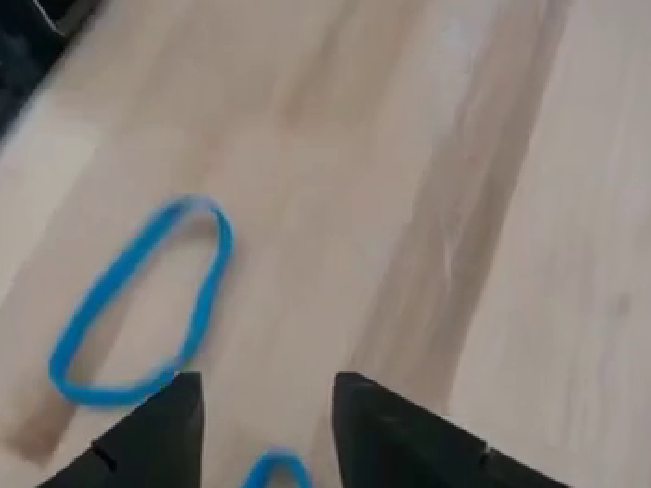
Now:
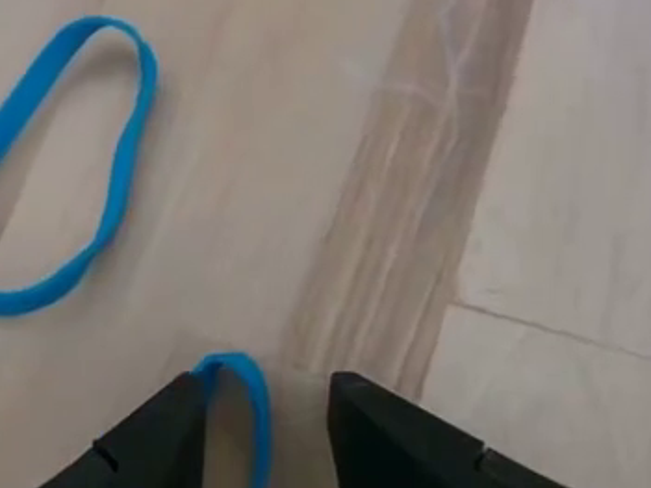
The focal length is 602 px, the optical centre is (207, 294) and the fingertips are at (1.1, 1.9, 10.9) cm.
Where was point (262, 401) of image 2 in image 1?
out of view
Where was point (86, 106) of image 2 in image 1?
[180, 259]
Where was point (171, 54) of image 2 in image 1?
[243, 225]
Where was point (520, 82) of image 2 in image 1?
[497, 263]
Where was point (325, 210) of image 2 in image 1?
[352, 347]
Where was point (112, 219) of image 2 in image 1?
[193, 336]
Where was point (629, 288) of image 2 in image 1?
[580, 414]
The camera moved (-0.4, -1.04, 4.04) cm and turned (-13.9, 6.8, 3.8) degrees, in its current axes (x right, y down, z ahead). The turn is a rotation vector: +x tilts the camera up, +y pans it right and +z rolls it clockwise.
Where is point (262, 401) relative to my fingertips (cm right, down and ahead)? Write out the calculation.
In image 1: out of view, so can't triangulate
Depth ≈ 10.1 cm
Right of the camera = (x − centre x) × depth ÷ focal length = (262 − 207) × 10.1 ÷ 602 = 0.9 cm
Down from the camera = (y − centre y) × depth ÷ focal length = (401 − 294) × 10.1 ÷ 602 = 1.8 cm
Offset = (right, down, depth) − fingertips = (0.9, 1.8, 10.1) − (1.1, 1.9, 10.9) = (-0.2, -0.1, -0.8) cm
Between the fingers? yes
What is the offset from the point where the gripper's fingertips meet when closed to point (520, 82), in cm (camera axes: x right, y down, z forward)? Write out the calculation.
In image 1: (497, 263)
Lens distortion: small
Corrected for the turn = (497, 263) rotated by (13.9, -6.8, -3.8) degrees = (417, 100)
Disparity in x = 417 − 520 = -103 px
Pixels from centre = 417 − 207 = 210 px
Depth = (focal length × move right − pixels from centre × move ahead) ÷ disparity = (602 × (-0.4) − 210 × 4.04) ÷ (-103) = (-240.8 − 848.4) ÷ (-103) = -1089.2 ÷ (-103) = 10.6 cm
Right of the camera = (x − centre x) × depth ÷ focal length = (520 − 207) × 10.6 ÷ 602 = 5.5 cm
Down from the camera = (y − centre y) × depth ÷ focal length = (82 − 294) × 10.6 ÷ 602 = -3.7 cm
Offset = (right, down, depth) − fingertips = (5.5, -3.7, 10.6) − (1.1, 1.9, 10.9) = (4.4, -5.6, -0.3) cm
Between the fingers? no
